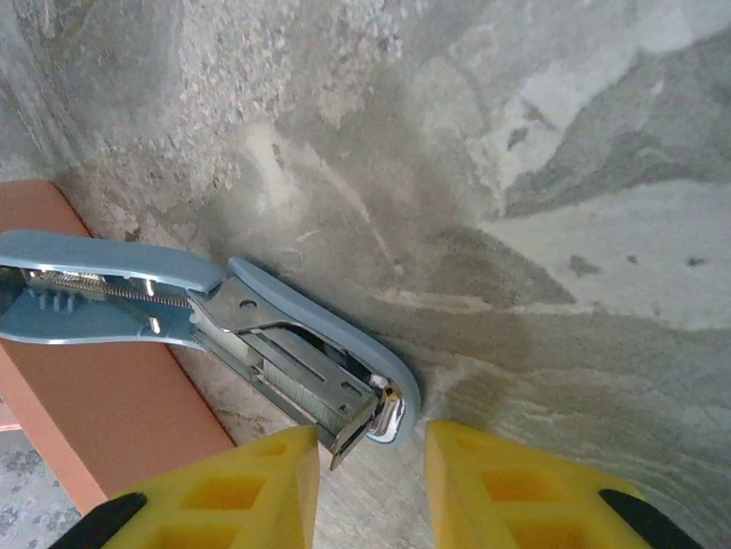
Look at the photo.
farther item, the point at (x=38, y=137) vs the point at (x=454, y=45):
the point at (x=38, y=137)
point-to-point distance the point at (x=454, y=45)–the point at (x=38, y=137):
17.9 centimeters
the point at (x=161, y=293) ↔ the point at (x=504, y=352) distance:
8.1 centimeters
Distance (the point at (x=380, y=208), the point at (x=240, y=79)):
4.0 centimeters
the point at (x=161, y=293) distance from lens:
10.9 centimeters
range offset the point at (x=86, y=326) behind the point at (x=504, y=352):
3.2 centimeters
